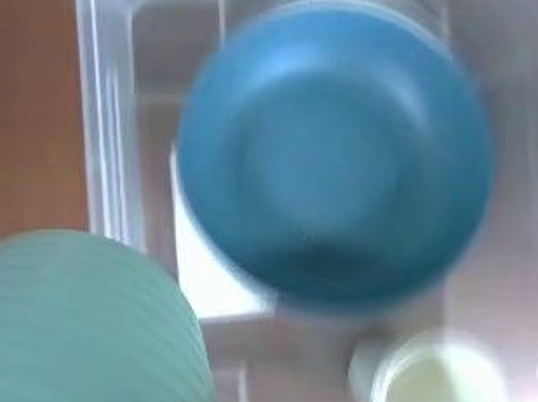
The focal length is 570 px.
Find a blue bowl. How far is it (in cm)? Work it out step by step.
Location: (336, 140)
Endpoints: (211, 59), (463, 248)
Apparent size = √((463 − 211)² + (248 − 59)²) = 315 px
True size ≈ 20.2 cm
Distance = focal length × true size ÷ apparent size = 570 × 20.2 ÷ 315 = 36.6 cm
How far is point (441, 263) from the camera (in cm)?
36.5
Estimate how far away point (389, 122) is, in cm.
39.7
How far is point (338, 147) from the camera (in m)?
0.40
